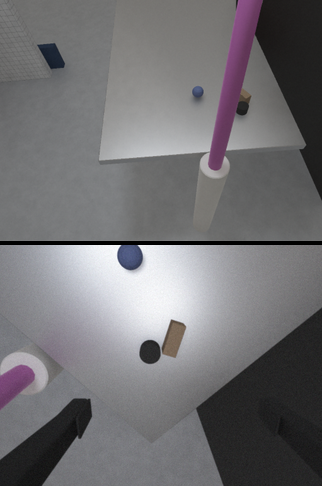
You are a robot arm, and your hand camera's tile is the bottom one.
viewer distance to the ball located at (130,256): 363 mm
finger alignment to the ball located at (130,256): 52 mm left, 107 mm up
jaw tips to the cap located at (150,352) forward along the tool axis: 306 mm
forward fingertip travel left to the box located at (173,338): 293 mm
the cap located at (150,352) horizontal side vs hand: Left
